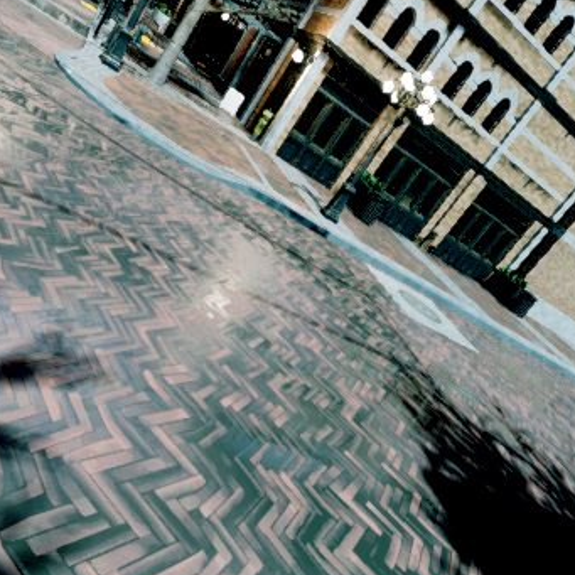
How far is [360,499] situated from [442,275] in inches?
520

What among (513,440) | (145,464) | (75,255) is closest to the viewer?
(145,464)

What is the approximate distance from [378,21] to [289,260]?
1017 centimetres

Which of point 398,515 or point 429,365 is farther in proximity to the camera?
point 429,365

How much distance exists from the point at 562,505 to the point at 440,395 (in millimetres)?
1797

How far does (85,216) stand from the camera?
5036 millimetres

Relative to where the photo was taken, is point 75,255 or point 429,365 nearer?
point 75,255

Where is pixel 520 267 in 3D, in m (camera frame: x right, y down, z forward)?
(9.36, -0.80, 21.75)

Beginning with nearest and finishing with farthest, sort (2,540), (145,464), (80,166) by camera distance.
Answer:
(2,540) < (145,464) < (80,166)

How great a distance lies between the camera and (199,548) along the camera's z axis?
8.59ft

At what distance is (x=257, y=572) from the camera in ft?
8.87

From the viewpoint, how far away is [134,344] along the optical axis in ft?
12.3

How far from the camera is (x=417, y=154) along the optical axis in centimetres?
1752

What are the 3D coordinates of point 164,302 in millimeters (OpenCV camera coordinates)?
(-1035, 130, 4532)

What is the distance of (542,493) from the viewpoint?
241 inches

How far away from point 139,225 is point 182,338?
6.27 ft

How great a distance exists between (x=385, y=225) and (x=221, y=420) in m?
15.5

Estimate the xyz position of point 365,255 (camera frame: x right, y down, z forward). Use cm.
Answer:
(165, -68, 1149)

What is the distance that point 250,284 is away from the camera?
6141mm

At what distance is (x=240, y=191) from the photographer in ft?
32.4

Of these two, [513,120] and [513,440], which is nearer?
[513,440]

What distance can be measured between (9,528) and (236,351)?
2558mm

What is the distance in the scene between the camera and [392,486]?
4.22 m
